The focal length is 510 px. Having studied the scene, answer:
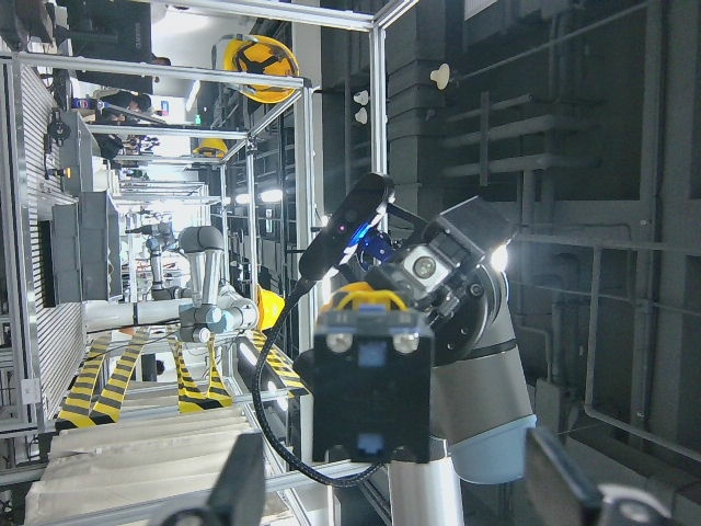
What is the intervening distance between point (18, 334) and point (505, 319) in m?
1.57

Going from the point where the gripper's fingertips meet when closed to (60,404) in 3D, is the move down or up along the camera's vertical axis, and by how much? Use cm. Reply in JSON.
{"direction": "down", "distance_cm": 41.8}

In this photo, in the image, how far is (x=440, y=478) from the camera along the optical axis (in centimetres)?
50.9

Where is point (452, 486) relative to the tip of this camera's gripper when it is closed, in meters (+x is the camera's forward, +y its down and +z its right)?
(0.358, 0.168, 0.089)

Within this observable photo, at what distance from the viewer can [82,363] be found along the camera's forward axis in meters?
2.23

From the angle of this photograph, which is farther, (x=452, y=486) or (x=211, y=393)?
(x=211, y=393)

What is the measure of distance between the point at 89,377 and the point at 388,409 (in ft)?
7.18

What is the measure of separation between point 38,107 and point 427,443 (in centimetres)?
200.6

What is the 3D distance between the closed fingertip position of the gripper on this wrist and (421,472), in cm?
38.2

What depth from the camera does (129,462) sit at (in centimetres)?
264.0

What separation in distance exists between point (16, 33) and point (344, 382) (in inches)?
75.46

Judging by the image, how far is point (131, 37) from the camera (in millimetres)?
2034

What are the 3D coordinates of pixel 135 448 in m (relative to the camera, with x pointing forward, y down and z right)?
(2.755, 0.997, -1.184)

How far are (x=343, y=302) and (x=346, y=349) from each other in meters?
0.03

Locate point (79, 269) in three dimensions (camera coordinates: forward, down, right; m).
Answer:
(1.688, 0.013, -0.911)

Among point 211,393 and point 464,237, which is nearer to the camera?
point 464,237

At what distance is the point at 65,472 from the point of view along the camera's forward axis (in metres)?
2.51

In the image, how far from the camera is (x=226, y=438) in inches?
115.94

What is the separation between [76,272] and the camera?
168.3 centimetres

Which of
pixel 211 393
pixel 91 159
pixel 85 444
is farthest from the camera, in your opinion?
pixel 85 444

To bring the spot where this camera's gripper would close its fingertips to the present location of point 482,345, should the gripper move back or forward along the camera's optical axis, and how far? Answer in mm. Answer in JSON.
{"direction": "forward", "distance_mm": 243}

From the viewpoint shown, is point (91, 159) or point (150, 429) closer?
point (91, 159)

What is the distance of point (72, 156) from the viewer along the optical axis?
1.98 meters

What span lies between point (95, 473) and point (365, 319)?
2882 millimetres

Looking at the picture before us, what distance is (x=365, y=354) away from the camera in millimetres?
155

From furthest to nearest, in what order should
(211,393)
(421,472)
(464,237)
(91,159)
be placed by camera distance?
(91,159), (211,393), (421,472), (464,237)

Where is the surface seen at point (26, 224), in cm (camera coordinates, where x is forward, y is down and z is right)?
(152.7, -12.4, -98.4)
